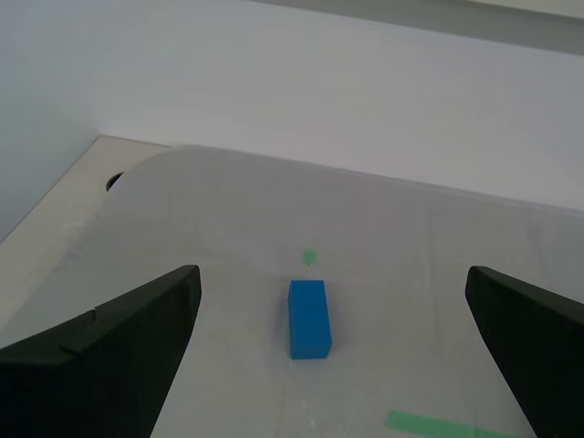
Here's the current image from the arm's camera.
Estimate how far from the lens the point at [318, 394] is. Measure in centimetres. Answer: 37.0 cm.
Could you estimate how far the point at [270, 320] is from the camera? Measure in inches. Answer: 16.6 in.
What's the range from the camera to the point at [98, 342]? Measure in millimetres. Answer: 62 mm.
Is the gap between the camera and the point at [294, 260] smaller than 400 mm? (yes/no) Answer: No.
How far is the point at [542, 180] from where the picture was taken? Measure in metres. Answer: 0.538 m.
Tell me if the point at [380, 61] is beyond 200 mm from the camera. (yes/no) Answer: Yes.
